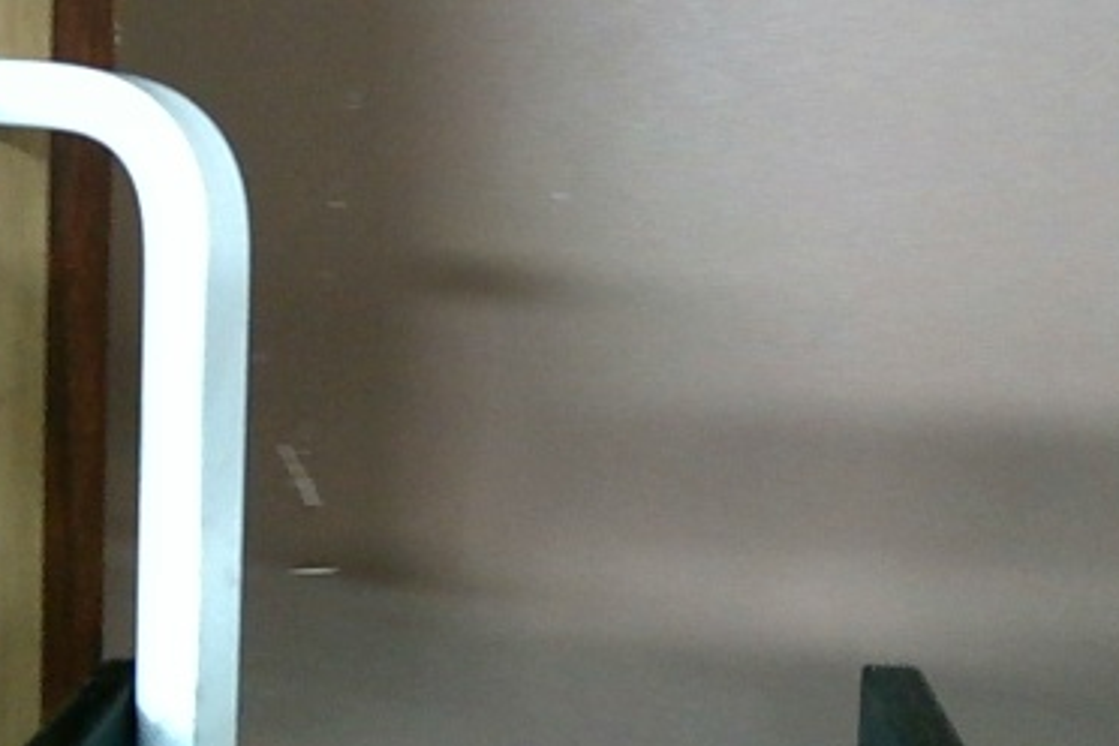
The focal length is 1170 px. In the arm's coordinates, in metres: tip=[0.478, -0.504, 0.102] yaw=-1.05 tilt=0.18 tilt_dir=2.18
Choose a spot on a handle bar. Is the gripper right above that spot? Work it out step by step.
Handle bar: pixel (194, 509)
Spot straight below the gripper: (634, 466)
Gap right in the image ≈ -0.027 m
Gap up in the image ≈ 0.037 m, ignoring height (the point only appears below the landing spot because of the viewpoint)
Image right, in the arm's axes = (cos(yaw), sin(yaw)) = (cos(-1.05), sin(-1.05)) = (0.498, -0.867)
Image up, in the arm's axes = (-sin(yaw), cos(yaw)) = (0.867, 0.498)
Move = gap right × image right + gap up × image up = -0.027 × (0.498, -0.867) + 0.037 × (0.867, 0.498) = (0.019, 0.042) m
Target = tip + move = (0.478, -0.504) + (0.019, 0.042) = (0.497, -0.462) m
Distance to move = √(0.019² + 0.042²) = 0.046 m
Lined up (within 0.02 m)? 0.046 ≥ 0.02, so no
